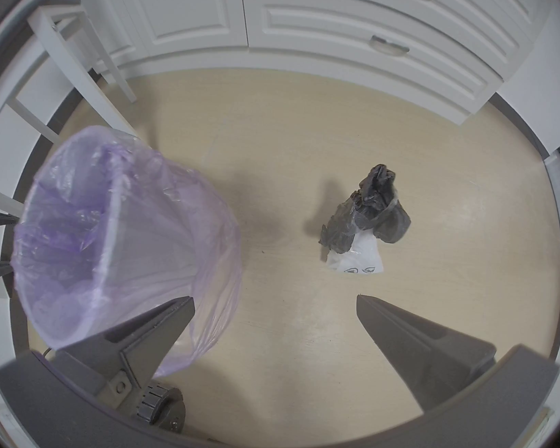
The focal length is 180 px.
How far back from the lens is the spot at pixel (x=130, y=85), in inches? 18.3
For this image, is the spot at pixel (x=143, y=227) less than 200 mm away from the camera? Yes.
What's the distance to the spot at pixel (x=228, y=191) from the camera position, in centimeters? 35.8
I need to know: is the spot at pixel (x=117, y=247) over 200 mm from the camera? No.
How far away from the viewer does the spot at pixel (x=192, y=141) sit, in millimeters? 387
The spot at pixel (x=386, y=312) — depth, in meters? 0.073
